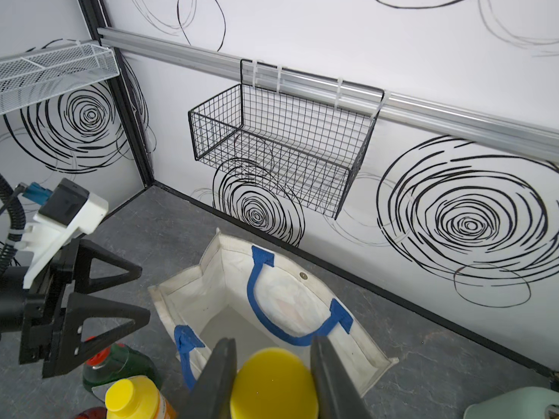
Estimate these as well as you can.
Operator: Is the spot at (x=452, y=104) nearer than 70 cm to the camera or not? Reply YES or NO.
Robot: YES
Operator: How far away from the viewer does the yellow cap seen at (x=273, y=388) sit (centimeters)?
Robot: 8.0 cm
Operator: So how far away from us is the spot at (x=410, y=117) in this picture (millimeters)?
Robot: 390 mm
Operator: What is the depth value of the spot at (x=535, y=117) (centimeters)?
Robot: 34.9 cm
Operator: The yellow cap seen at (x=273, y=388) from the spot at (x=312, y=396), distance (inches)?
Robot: 0.5 in
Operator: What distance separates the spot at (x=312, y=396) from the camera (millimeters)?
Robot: 79 mm
